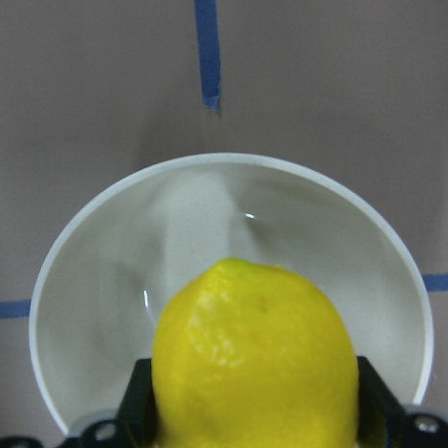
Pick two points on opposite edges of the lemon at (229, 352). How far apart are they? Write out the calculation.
Real size ≈ 6.2 cm
Opposite edges: (153, 352), (353, 352)
Size in the image = 353 − 153 = 200 px
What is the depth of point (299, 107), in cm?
21.1
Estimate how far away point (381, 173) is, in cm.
21.6
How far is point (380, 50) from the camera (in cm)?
20.2
